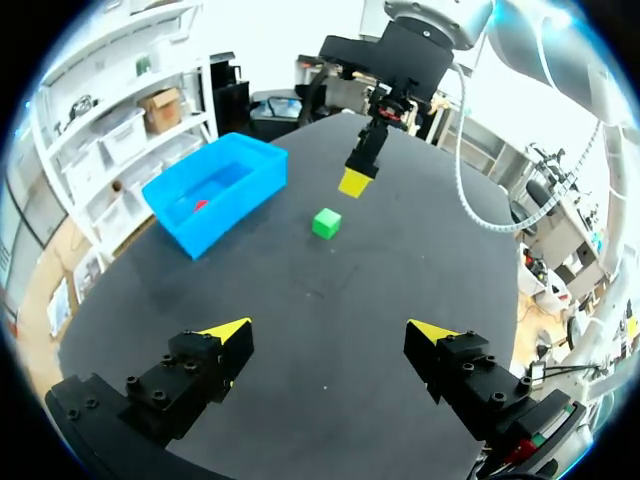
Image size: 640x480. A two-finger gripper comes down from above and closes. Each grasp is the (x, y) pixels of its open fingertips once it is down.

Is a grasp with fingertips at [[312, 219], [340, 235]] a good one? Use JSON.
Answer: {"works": true}

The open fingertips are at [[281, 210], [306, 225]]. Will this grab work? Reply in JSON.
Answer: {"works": false, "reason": "misses"}

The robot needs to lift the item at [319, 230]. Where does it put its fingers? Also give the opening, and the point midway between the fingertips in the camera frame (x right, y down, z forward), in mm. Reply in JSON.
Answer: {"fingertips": [[311, 221], [341, 233]], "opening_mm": 51, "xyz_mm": [-4, -28, 326]}

